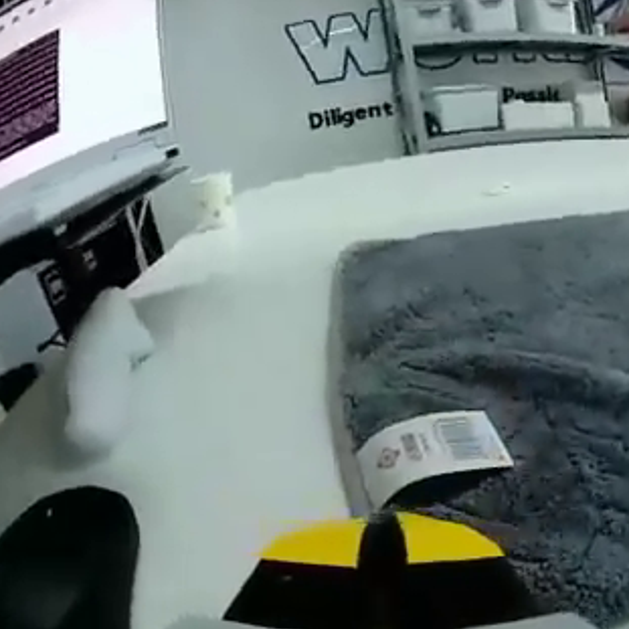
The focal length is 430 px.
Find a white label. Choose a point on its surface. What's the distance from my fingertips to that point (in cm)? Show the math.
Where the fingertips would meet: at (368, 494), depth ≈ 12.4 cm
White label: at (452, 441), depth ≈ 14.3 cm
Forward = object depth - fingertip depth = 14.3 - 12.4 = 1.9 cm
Right of the fingertips ≈ 2.8 cm
Down from the fingertips ≈ -1.2 cm
Total distance = √(forward² + right² + down²) = √(1.9² + 2.8² + (-1.2)²) = 3.6 cm
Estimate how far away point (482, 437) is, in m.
0.142
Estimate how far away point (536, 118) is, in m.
2.155
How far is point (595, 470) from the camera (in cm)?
12.0
